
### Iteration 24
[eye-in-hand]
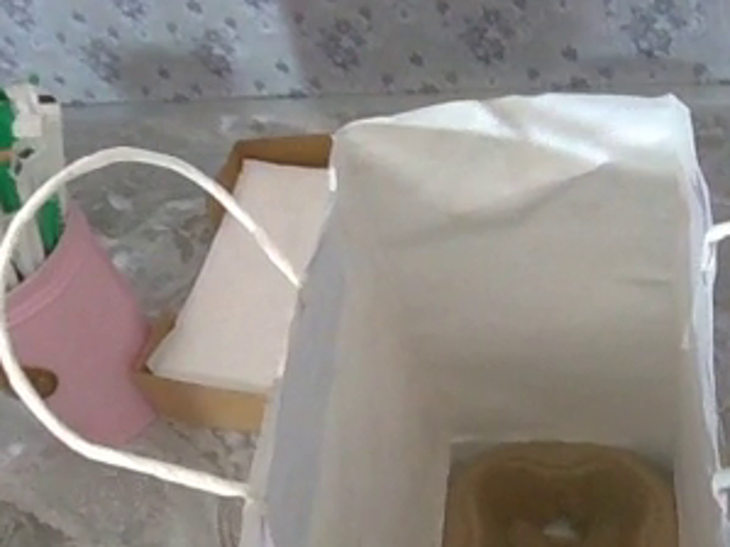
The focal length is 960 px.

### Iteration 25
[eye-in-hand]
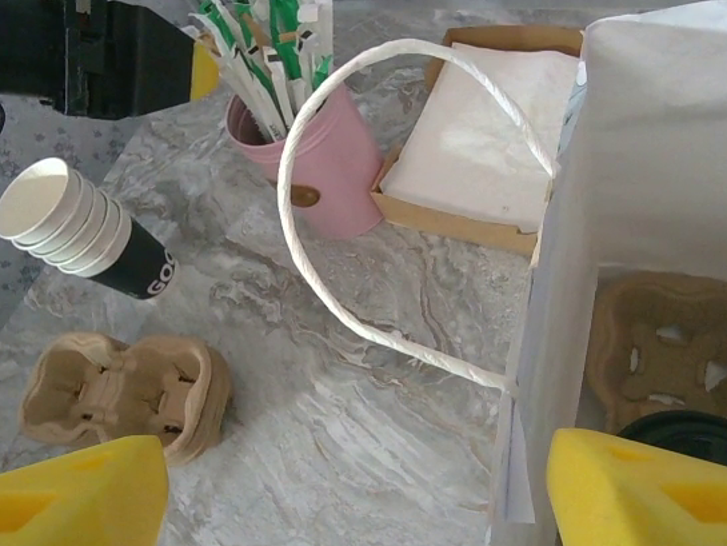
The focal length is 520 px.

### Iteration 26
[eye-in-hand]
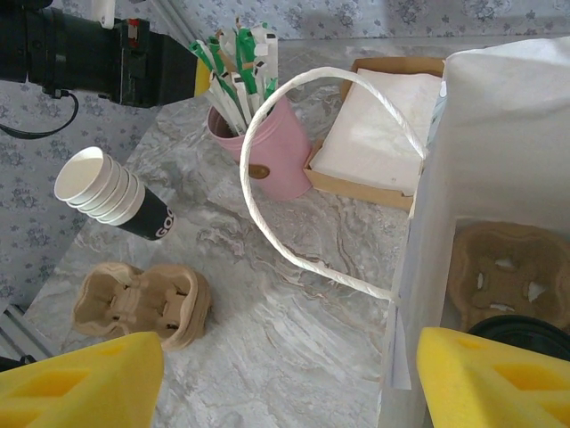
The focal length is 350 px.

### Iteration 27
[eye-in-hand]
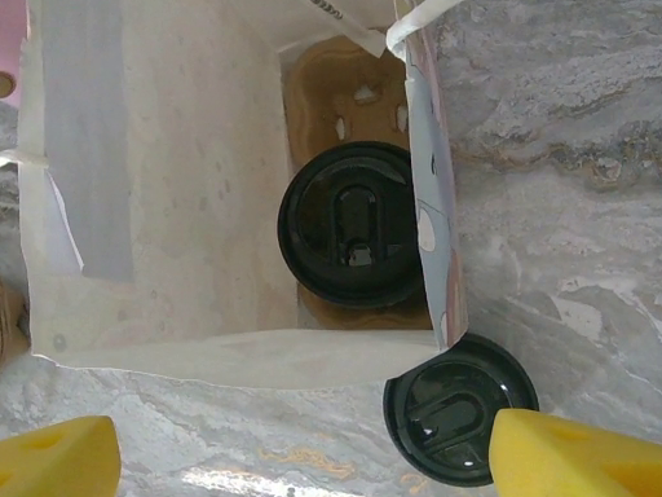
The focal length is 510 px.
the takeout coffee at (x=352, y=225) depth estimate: 25.1 cm
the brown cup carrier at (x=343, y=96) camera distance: 40.1 cm
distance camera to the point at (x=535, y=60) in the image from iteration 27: 37.2 cm
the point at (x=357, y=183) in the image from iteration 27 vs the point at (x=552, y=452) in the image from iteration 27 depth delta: 18.0 cm
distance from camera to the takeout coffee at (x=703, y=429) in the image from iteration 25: 24.6 cm
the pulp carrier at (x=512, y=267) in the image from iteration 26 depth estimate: 37.1 cm
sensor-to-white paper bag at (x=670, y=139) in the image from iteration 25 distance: 24.3 cm
